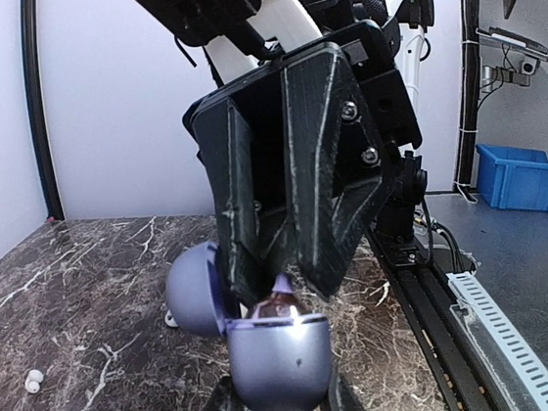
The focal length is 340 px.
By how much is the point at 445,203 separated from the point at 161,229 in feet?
1.952

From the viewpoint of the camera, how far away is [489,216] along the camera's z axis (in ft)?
1.936

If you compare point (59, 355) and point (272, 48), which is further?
point (59, 355)

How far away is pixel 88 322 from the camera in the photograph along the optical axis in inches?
14.27

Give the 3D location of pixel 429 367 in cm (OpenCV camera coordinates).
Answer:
(15.3, 15.9, 28.1)

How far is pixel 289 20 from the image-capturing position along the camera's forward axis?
128 mm

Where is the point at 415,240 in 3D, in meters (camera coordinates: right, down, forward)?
(0.228, 0.055, 0.507)

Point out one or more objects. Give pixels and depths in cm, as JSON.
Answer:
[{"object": "open lavender charging case", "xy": [275, 361], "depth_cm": 7.1}]

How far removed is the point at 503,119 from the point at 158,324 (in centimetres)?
103.5

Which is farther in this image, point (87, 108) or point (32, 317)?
point (87, 108)

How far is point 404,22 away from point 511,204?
47.5cm

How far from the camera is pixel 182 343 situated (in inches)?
13.24

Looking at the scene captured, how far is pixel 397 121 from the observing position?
136mm

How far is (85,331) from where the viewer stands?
345mm

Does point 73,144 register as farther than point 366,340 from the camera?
Yes

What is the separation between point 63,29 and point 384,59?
0.801m

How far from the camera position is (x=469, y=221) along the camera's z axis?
57.4cm

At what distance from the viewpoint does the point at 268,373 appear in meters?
0.070
